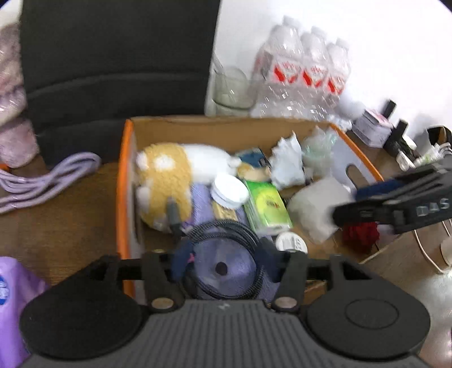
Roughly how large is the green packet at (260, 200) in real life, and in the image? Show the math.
Physical size ~ 7.0 cm
Opposite edges: (253, 181), (275, 235)
Size in the image = sqrt((275 - 253)**2 + (235 - 181)**2) = 58 px
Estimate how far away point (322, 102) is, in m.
0.374
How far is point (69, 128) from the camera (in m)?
0.219
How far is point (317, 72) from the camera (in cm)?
31.6
